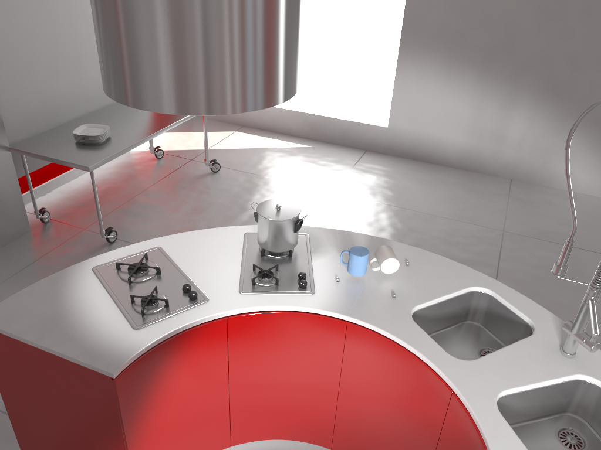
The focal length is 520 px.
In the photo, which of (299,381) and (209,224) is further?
(209,224)

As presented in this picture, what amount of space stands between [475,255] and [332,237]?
76.6 inches

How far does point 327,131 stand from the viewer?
5717 mm

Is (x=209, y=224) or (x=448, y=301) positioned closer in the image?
(x=448, y=301)

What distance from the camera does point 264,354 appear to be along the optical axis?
2.10 meters

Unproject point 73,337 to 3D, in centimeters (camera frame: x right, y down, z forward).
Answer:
(-78, 39, 179)

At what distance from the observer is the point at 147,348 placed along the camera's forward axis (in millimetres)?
1770

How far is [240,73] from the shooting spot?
1475 millimetres

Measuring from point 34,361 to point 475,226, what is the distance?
3510mm

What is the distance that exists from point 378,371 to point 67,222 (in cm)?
304

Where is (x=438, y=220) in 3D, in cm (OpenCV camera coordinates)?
(117, -4, 441)

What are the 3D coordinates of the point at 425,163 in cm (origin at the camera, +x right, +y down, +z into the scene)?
(130, -64, 542)

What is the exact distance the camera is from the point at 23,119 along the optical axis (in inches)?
147

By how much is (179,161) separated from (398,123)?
226 cm

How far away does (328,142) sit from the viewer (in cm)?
577

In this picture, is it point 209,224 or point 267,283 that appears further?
point 209,224

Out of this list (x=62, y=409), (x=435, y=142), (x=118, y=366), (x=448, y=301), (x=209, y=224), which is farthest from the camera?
(x=435, y=142)

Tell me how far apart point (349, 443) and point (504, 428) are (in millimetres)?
896

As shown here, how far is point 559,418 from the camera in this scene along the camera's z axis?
1818mm

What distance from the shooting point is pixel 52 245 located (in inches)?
150

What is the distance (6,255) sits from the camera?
12.1 ft

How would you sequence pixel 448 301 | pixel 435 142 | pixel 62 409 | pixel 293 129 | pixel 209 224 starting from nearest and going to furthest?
pixel 62 409 → pixel 448 301 → pixel 209 224 → pixel 435 142 → pixel 293 129

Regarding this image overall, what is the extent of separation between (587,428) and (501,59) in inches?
148
